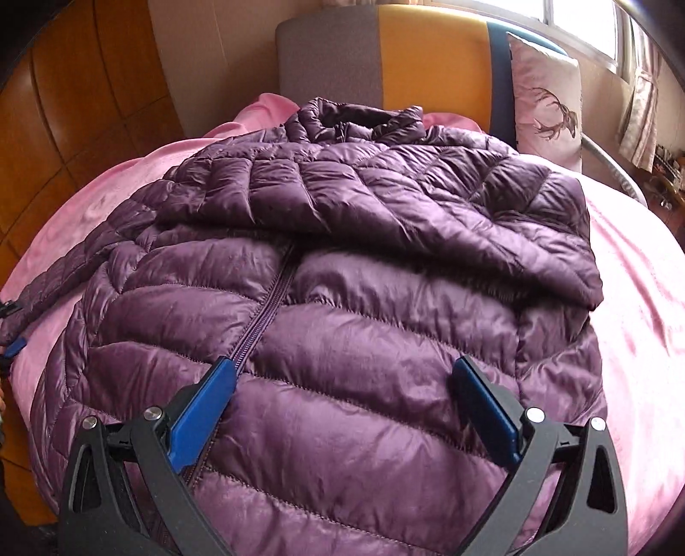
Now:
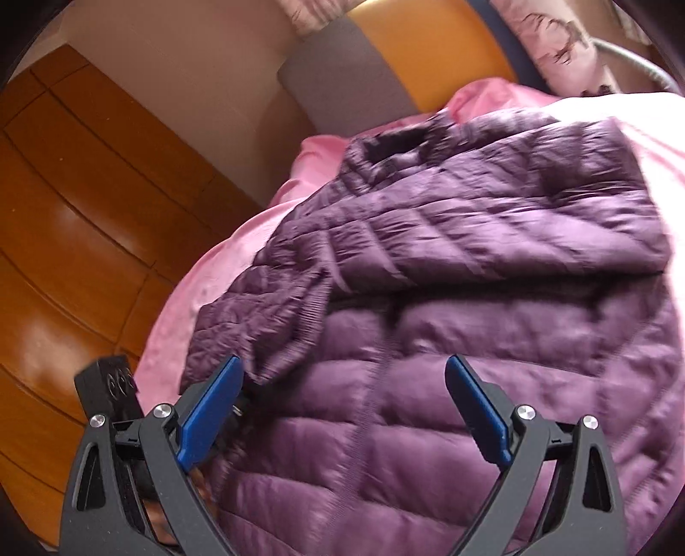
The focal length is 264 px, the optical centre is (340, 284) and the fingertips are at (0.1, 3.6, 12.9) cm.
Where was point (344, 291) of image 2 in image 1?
[248, 217]
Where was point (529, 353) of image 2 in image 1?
[447, 334]
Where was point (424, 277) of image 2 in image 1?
[345, 224]
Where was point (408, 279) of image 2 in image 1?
[325, 222]
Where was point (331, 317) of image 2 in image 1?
[223, 241]
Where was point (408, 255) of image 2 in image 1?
[337, 198]
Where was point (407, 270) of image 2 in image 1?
[329, 212]
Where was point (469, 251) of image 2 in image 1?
[401, 216]
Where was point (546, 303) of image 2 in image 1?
[471, 292]
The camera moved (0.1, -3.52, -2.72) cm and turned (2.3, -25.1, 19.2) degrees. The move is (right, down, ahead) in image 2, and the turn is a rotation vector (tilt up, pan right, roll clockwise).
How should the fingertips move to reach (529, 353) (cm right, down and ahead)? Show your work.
Same point in image 1: (447, 334)
Lens distortion: too large to triangulate
Depth ~ 11.4 cm
Right of the camera ~ 10.4 cm
Down from the camera ~ 3.7 cm
From the fingertips = (right, down, depth) - fingertips = (10.4, 3.7, 11.4) - (0.1, 3.6, 12.9) = (10.3, 0.1, -1.5) cm
Is that point where the fingertips would close? no
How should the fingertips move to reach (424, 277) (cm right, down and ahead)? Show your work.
Same point in image 1: (345, 224)
Lens distortion: small
With the camera's turn undone = (345, 224) rotated by (-2.3, 25.1, -19.2) degrees = (445, 211)
Shift in y = 211 - 277 = -66 px
Pixels from centre = 211 - 284 = -73 px
Depth = (focal length * move down - pixels from centre * move ahead) / shift = (264 * (-3.52) - (-73) * (-2.72)) / (-66) = (-929.28 - 198.56) / (-66) = -1127.84 / (-66) = 17.1 cm
Right of the camera ~ 5.6 cm
Down from the camera ~ -0.5 cm
From the fingertips = (right, down, depth) - fingertips = (5.6, -0.5, 17.1) - (0.1, 3.6, 12.9) = (5.5, -4.1, 4.2) cm
Is that point where the fingertips would close? no
